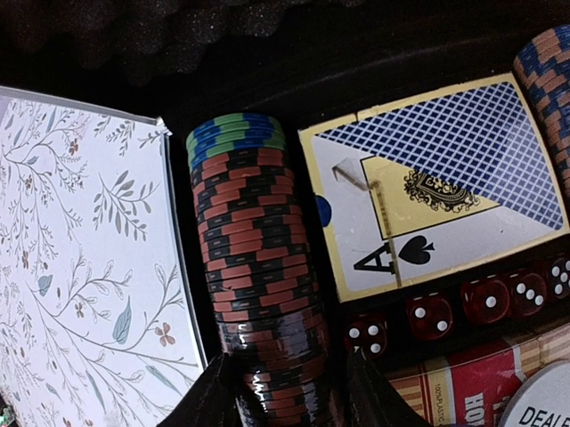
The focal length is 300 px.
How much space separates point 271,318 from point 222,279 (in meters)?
0.020

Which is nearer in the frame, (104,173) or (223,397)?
(223,397)

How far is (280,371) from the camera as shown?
0.085m

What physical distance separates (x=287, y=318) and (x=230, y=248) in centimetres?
2.8

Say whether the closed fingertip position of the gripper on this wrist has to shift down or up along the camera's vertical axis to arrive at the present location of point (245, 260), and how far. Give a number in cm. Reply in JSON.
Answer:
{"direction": "up", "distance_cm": 3.7}

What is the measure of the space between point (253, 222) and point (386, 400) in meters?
0.065

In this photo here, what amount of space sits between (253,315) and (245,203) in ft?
0.116

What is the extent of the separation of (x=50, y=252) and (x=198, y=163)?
0.641ft

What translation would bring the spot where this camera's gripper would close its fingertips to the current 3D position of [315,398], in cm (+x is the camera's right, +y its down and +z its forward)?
(0.8, 0.8, -0.9)

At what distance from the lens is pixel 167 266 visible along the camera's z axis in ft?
0.505

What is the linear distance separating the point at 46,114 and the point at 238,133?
10.54 inches

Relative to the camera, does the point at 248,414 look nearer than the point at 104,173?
Yes

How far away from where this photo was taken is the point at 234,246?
9.4cm

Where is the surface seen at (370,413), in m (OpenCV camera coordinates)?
(0.021, 0.051, 0.063)

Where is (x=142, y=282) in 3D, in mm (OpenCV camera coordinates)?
(-83, 41, 159)

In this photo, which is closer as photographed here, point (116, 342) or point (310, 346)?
point (310, 346)

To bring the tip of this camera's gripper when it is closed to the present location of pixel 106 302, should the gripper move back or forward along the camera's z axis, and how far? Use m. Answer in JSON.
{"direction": "forward", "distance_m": 0.074}

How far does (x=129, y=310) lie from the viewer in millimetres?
160

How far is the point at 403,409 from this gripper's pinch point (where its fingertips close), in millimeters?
45

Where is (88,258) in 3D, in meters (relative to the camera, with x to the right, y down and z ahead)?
(-0.137, 0.032, 0.178)

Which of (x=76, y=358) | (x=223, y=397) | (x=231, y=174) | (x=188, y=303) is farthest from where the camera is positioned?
(x=76, y=358)

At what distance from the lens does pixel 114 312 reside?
16.5cm

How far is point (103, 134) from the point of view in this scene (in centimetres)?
18.7

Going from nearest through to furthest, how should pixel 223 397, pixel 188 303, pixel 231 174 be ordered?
pixel 223 397 < pixel 231 174 < pixel 188 303

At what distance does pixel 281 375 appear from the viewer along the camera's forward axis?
85 mm

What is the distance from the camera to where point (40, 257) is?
7.98 inches

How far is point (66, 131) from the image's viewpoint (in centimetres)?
20.9
